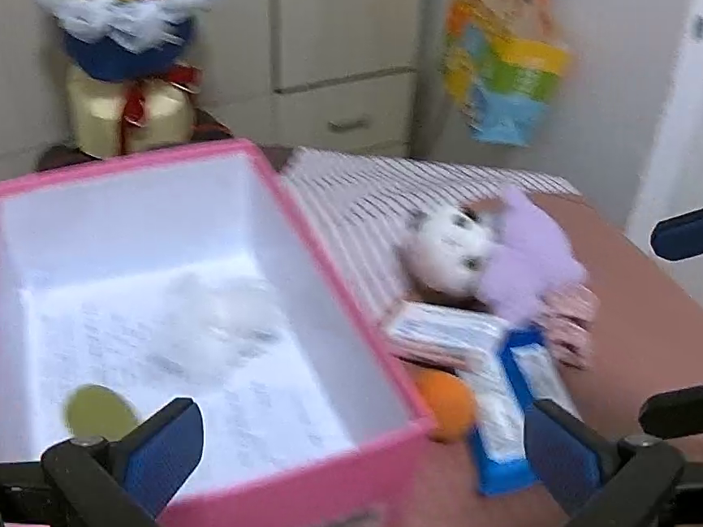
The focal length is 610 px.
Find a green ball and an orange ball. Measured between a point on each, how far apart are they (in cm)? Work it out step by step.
Green ball: pixel (96, 412), depth ≈ 33.5 cm
Orange ball: pixel (447, 403), depth ≈ 35.8 cm
Difference across the image ≈ 21.2 cm
Depth difference = 35.8 − 33.5 = 2.3 cm
Total distance = √(difference across the image² + depth difference²) = √(21.2² + 2.3²) = 21.3 cm
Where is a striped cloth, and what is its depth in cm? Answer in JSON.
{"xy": [374, 188], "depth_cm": 62.4}
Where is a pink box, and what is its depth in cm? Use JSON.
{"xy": [343, 297], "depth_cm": 32.2}
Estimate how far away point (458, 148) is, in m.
1.295
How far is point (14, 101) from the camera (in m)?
0.893
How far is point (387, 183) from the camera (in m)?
0.647
